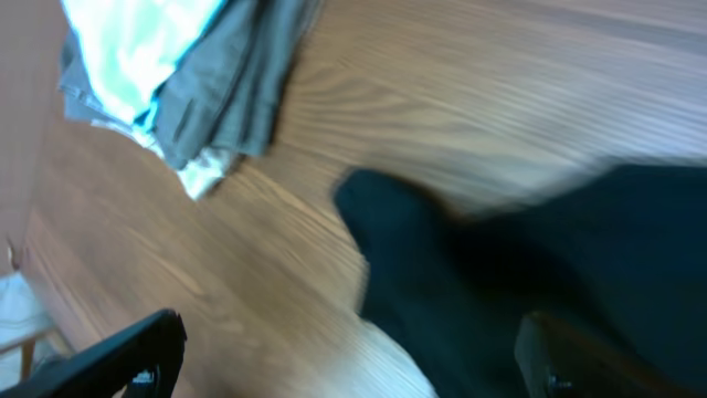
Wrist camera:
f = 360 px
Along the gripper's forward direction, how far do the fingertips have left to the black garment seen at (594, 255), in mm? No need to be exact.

123 millimetres.

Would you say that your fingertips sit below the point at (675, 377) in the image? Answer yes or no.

No.

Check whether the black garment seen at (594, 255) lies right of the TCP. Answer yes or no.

Yes.

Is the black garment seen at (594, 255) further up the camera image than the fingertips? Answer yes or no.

Yes.

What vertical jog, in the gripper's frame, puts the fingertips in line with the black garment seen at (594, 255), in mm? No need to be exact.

59 millimetres down.

